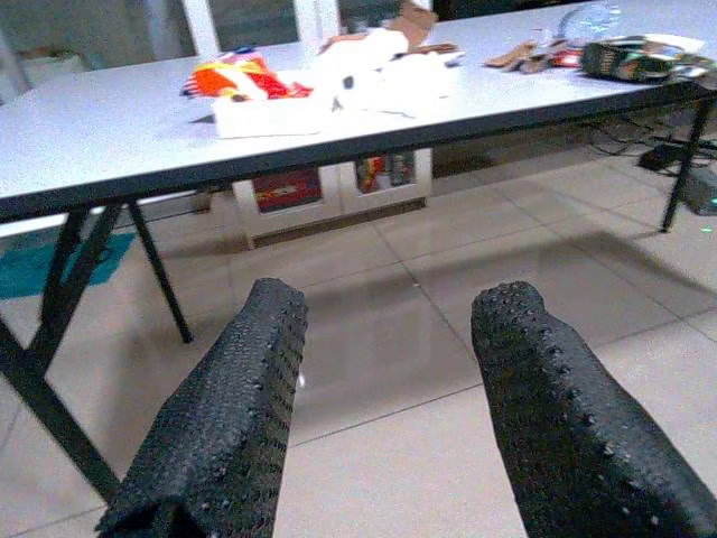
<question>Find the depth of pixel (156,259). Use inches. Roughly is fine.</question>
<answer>45</answer>
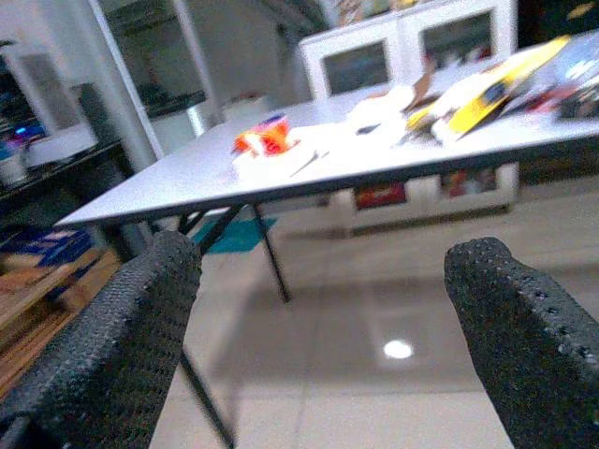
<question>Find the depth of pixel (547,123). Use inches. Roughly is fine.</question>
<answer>19</answer>
